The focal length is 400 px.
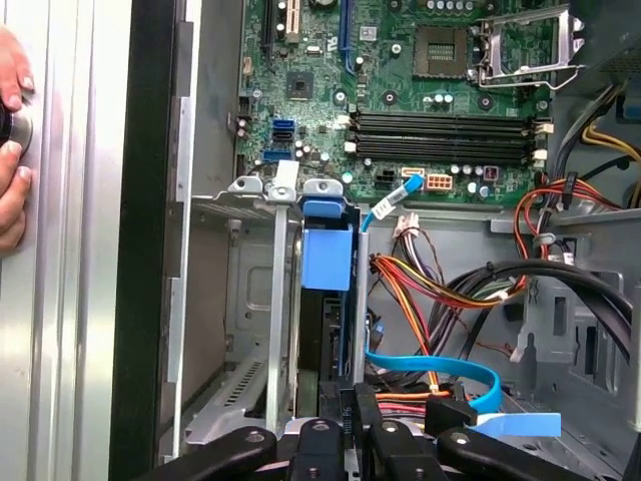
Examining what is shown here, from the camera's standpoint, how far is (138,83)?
0.525 ft

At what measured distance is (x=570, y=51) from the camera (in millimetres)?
280

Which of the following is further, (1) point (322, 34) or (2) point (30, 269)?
(2) point (30, 269)

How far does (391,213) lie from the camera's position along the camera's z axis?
320 mm

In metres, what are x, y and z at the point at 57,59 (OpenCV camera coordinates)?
(-0.229, -0.162, 0.341)

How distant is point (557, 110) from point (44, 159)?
1.424ft

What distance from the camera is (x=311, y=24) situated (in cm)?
31.3

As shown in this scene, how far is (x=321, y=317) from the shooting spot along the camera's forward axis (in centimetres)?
17.8

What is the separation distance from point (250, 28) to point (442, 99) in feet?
0.533

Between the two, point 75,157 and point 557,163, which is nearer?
point 557,163

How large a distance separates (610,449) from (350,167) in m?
0.245

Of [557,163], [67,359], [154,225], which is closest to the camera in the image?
[154,225]

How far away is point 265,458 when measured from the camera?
9.8 cm

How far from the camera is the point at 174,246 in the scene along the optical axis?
0.543 ft

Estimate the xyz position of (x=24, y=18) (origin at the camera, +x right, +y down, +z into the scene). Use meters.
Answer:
(-0.257, -0.197, 0.341)

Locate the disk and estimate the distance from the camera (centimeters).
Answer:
(328,302), 17.8 centimeters

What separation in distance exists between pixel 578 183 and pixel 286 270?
0.222 metres

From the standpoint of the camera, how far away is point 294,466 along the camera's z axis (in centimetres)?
8.9
